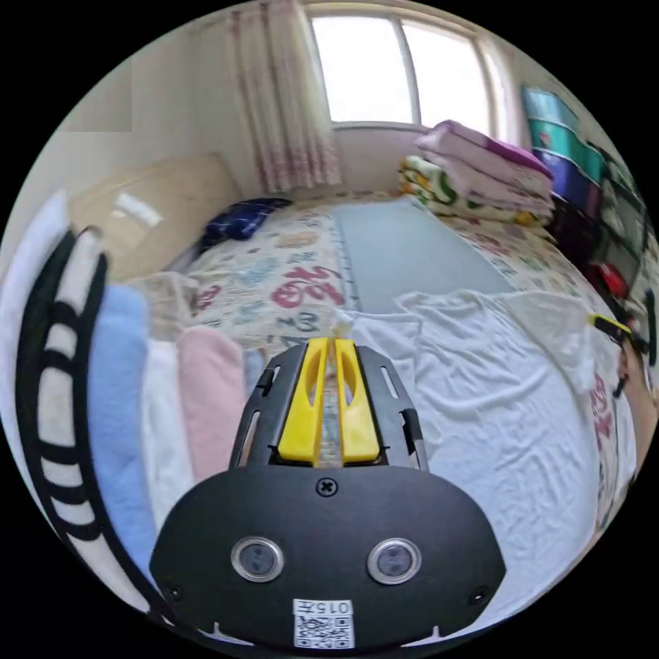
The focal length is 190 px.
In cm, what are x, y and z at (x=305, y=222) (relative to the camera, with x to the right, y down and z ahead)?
(-13.7, -61.2, 94.0)

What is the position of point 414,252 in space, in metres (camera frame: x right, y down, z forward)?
(0.285, -0.283, 0.586)

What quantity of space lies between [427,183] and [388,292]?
36.05 inches

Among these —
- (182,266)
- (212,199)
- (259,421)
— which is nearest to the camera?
(259,421)

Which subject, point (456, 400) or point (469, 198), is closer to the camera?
point (456, 400)

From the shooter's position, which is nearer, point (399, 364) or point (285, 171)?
point (399, 364)

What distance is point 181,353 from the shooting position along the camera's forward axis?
0.204m

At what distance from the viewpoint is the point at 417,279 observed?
489mm

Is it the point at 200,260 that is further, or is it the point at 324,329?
the point at 200,260

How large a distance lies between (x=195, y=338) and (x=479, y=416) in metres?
0.447

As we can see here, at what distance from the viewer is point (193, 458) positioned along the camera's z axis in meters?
0.138

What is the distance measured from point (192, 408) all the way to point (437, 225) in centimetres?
106.7

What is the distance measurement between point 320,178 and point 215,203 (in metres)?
0.803

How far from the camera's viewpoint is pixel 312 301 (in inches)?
19.47

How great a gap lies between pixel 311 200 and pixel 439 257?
127.5 centimetres

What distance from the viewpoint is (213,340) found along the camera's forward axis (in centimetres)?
23.3

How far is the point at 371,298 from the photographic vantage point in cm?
45.6

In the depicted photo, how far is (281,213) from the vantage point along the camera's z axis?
1.189 meters

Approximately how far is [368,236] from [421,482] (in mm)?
791

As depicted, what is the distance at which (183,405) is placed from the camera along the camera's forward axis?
16.6cm

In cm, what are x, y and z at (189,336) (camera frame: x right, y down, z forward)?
(-19.2, 0.1, 22.0)

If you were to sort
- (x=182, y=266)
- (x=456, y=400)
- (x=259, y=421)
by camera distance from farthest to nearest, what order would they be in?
(x=182, y=266) > (x=456, y=400) > (x=259, y=421)

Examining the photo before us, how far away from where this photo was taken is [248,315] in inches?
19.34
